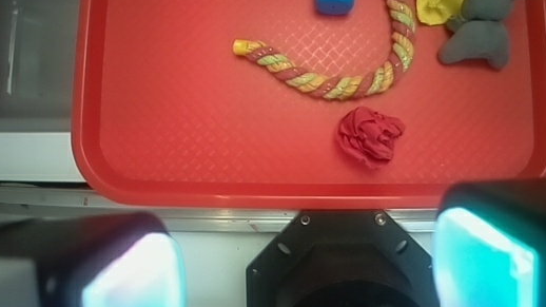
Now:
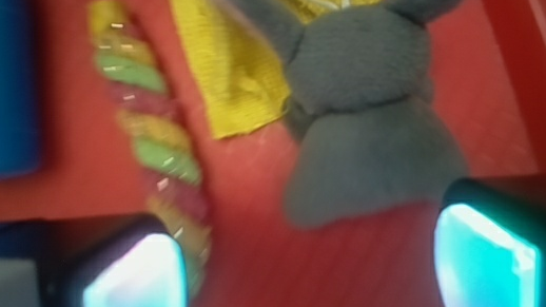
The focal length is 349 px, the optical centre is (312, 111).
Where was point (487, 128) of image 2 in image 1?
[511, 60]
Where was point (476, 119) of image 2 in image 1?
[507, 55]
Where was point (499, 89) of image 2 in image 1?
[519, 46]
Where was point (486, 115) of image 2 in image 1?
[511, 54]
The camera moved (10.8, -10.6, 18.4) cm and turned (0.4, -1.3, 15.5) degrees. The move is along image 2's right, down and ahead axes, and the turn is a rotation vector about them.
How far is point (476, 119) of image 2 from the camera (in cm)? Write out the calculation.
Match in image 1: (507, 55)
Lens distortion: too large to triangulate
Depth ≈ 14.3 cm
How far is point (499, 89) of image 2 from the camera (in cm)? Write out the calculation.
Match in image 1: (519, 46)
Lens distortion: too large to triangulate
Depth ≈ 14.4 cm
